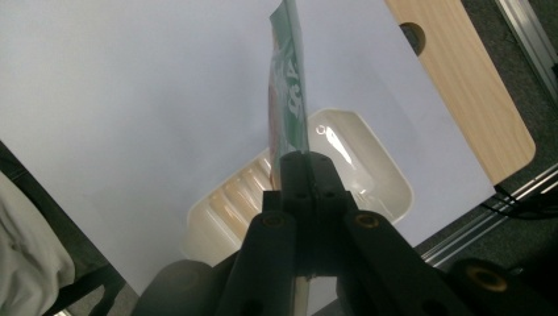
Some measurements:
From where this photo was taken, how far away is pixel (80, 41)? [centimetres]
34.9 centimetres
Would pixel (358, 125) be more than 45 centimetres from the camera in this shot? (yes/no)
No
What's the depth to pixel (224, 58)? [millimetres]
357 millimetres
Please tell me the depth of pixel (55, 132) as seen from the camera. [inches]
14.4 inches
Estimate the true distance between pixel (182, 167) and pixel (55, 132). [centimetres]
16.8 centimetres
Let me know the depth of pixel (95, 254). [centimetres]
54.1 centimetres
